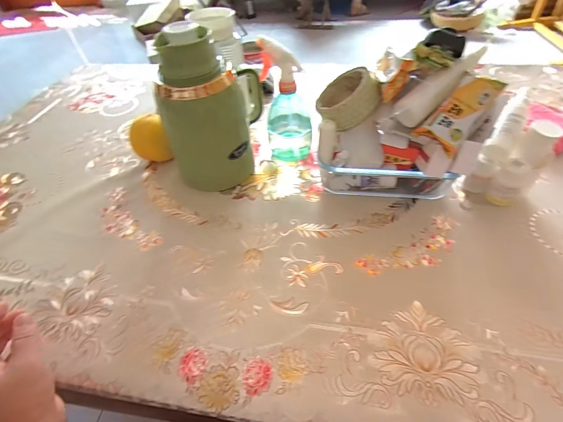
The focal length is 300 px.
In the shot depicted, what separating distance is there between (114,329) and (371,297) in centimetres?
30.9

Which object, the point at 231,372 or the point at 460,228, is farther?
the point at 460,228

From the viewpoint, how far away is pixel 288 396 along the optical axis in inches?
11.72

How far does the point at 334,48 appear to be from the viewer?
2.199 meters

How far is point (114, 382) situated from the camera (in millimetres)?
317

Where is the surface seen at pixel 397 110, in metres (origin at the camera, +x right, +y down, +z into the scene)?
(0.146, -0.126, 0.374)

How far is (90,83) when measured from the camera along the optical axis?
798 mm

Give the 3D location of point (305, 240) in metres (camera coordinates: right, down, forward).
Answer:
(0.034, 0.042, 0.422)

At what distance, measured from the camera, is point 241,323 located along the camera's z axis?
1.138 feet

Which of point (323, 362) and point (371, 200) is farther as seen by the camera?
point (371, 200)

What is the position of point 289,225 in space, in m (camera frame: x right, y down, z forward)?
(0.012, 0.022, 0.443)

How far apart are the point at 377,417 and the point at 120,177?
0.527m

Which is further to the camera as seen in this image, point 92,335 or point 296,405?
point 92,335

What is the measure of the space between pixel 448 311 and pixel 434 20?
2.412 meters

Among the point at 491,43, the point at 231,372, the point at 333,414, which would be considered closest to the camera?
the point at 333,414

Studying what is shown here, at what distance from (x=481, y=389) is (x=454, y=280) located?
12.1cm

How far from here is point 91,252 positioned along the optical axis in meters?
0.434

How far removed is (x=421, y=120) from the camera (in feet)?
1.227

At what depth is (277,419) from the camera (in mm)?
287

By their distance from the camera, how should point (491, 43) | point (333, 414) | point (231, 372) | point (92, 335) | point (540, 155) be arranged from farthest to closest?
1. point (491, 43)
2. point (540, 155)
3. point (92, 335)
4. point (231, 372)
5. point (333, 414)

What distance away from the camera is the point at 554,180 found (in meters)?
0.460

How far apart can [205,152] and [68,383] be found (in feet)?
1.093

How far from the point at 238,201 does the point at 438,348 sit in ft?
1.087
